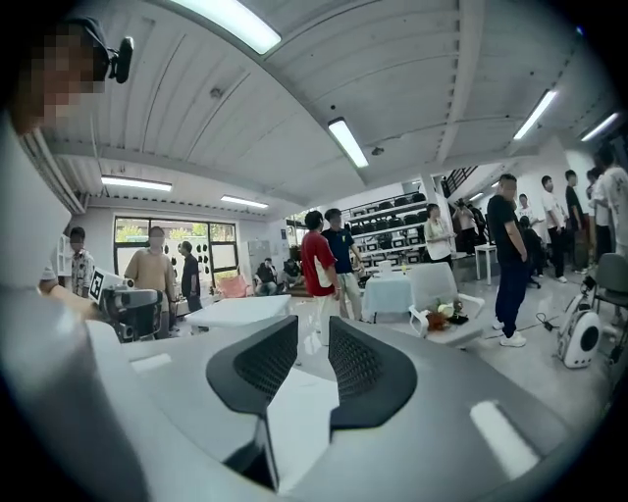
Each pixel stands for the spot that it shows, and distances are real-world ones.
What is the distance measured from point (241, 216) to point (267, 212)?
882mm

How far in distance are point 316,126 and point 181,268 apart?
179.82 inches

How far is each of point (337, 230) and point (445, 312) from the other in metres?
1.489

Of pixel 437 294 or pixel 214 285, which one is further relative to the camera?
pixel 214 285

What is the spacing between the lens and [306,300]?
12.077ft

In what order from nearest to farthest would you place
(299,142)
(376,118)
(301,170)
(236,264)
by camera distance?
1. (376,118)
2. (299,142)
3. (301,170)
4. (236,264)

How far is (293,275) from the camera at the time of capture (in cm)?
481.3

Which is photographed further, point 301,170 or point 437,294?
point 301,170

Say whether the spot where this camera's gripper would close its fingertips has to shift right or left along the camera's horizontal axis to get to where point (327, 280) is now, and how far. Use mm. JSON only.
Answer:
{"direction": "right", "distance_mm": 137}

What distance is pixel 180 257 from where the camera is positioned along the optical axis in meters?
3.252

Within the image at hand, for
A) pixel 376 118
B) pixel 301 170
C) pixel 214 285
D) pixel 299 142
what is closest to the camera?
pixel 376 118

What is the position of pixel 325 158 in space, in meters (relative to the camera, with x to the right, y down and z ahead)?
(0.195, -1.634, 2.472)

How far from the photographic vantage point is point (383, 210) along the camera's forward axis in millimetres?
3002

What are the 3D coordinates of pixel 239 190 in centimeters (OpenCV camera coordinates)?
(-177.5, -135.3, 318.4)

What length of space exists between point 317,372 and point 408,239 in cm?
283.5

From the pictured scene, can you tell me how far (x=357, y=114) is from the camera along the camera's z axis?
152.1 cm

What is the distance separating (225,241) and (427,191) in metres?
5.821

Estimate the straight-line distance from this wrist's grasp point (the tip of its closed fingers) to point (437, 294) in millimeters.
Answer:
1488

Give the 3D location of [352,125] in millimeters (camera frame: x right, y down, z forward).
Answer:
(539, -1737, 1713)

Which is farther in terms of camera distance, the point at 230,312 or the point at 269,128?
the point at 269,128

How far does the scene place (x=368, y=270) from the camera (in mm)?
3191

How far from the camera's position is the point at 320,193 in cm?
405.5

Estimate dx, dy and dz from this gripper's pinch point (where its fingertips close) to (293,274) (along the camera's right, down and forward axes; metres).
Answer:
(-0.679, 0.826, 4.714)

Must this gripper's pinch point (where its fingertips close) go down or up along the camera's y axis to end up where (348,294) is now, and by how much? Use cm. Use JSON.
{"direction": "down", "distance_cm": 58.0}

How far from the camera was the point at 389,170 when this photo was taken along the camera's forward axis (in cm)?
305.5

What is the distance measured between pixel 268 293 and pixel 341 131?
3739 mm

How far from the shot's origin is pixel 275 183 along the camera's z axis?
3.180m
